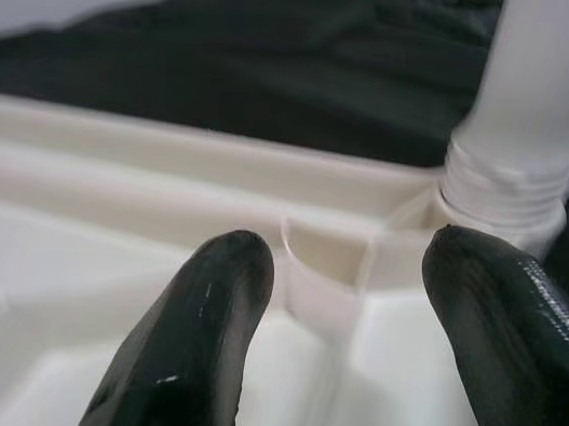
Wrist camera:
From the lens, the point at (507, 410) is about 6.3 cm away.
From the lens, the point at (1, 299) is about 16.3 cm away.
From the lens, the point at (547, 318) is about 6.0 cm away.
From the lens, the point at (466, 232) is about 8.2 cm away.
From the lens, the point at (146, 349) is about 6.1 cm away.
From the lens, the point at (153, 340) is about 6.2 cm away.
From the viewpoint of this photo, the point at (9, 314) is 15.9 cm away.
